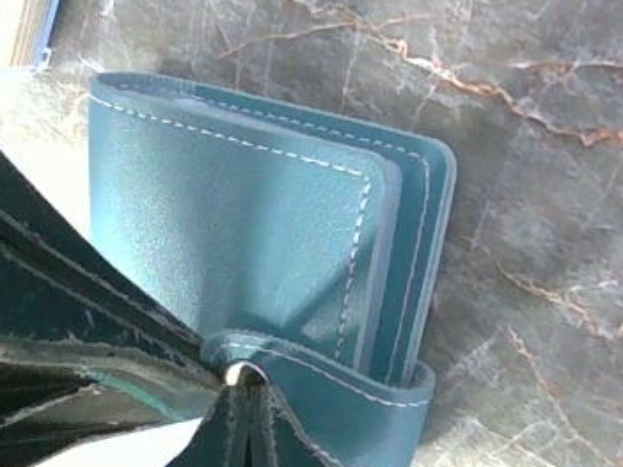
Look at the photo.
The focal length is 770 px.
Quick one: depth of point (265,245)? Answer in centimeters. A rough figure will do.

14 centimetres

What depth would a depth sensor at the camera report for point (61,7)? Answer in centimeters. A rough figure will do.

18 centimetres

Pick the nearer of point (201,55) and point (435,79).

point (435,79)

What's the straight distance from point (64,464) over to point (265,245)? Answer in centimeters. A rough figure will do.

13 centimetres

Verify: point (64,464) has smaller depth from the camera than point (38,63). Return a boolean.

false

